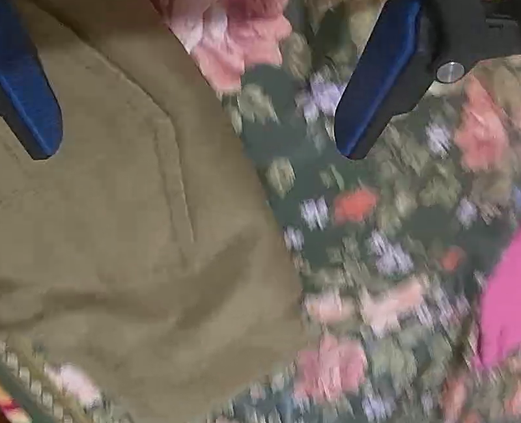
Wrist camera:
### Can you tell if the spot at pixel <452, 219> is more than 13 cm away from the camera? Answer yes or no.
Yes.

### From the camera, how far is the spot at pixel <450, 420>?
About 32.8 cm.

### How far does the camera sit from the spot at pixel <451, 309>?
About 29.3 cm.

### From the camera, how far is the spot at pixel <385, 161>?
About 18.1 cm.

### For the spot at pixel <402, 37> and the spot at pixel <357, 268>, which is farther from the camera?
The spot at pixel <357, 268>.

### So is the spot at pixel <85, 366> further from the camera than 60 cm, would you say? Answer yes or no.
No.

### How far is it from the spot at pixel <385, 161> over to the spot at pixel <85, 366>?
About 22.0 cm.

